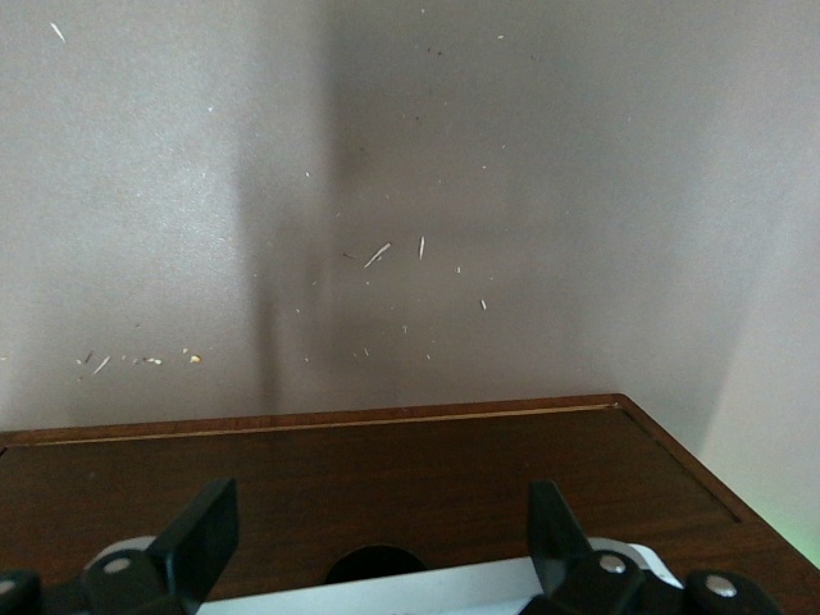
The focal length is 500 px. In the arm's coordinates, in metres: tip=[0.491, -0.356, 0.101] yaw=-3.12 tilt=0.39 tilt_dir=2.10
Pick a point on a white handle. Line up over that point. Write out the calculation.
White handle: pixel (437, 584)
Where the gripper would land: (353, 347)
Error right in the picture ~ 0.011 m
Error up in the picture ~ -0.007 m
Picture right, in the arm's axes = (cos(yaw), sin(yaw)) = (cos(-3.12), sin(-3.12)) = (-1.000, -0.022)
Picture up, in the arm's axes = (-sin(yaw), cos(yaw)) = (0.022, -1.000)
Move = error right * picture right + error up * picture up = 0.011 * (-1.000, -0.022) + (-0.007) * (0.022, -1.000) = (-0.011, 0.007) m
Target = tip + move = (0.491, -0.356) + (-0.011, 0.007) = (0.480, -0.349) m
Distance to move = sqrt((-0.011)**2 + 0.007**2) = 0.013 m
Lined up before moving (within 0.02 m)? 0.013 < 0.02, so yes
